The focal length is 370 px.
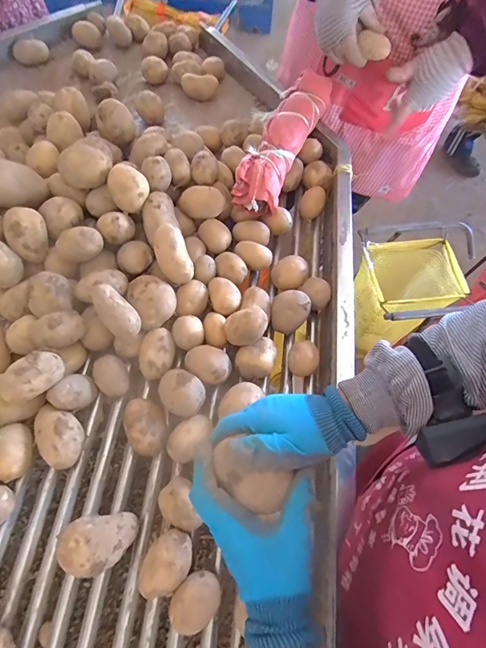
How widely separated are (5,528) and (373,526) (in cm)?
44.6

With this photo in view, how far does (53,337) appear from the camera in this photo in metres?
0.492

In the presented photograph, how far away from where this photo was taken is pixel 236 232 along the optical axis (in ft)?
2.162

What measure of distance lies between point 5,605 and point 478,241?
200.1 cm

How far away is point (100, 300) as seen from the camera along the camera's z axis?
49.8 centimetres

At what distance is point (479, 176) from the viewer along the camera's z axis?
1.884 meters

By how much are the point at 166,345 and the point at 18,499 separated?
27.8cm

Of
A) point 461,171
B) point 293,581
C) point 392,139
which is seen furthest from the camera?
point 461,171

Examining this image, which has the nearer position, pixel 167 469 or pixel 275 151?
pixel 167 469

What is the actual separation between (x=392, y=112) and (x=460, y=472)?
854 mm

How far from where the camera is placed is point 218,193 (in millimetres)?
628

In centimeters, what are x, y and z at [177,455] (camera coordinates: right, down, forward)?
(-8.6, 17.3, 48.3)

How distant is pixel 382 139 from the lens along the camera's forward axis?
0.936m

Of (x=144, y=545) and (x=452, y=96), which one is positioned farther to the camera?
(x=452, y=96)

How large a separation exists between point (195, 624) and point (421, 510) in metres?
0.298

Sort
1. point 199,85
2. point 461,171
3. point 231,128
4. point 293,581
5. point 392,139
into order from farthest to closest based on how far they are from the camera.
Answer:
1. point 461,171
2. point 392,139
3. point 199,85
4. point 231,128
5. point 293,581

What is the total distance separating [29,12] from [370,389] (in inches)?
46.66

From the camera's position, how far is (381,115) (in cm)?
87.1

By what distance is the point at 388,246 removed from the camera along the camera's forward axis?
78.3 cm

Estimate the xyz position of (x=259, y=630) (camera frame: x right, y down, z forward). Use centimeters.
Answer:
(1.3, 23.5, 28.2)

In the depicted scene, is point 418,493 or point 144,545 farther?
point 144,545

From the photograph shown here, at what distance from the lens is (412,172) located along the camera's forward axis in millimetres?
1056

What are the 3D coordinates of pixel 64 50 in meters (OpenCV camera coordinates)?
(-0.450, -0.690, 0.931)
